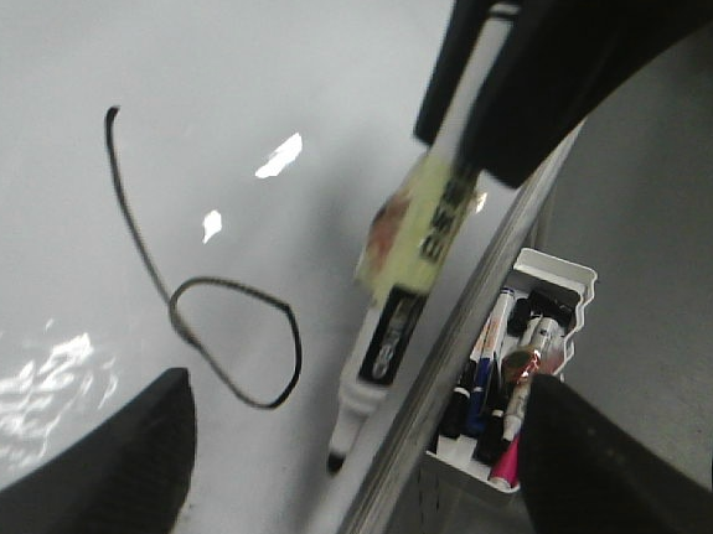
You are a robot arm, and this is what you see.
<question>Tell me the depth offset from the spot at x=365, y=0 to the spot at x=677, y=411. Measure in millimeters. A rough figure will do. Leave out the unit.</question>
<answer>944</answer>
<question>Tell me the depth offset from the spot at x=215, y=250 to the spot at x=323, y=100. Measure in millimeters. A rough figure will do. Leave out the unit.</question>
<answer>55</answer>
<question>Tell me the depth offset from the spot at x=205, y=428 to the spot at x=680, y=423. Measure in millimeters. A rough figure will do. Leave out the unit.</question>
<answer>1044</answer>
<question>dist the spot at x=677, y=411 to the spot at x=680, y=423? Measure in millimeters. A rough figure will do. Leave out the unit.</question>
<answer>24</answer>
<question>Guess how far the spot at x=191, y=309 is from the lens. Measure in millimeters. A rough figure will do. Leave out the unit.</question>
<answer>226</answer>
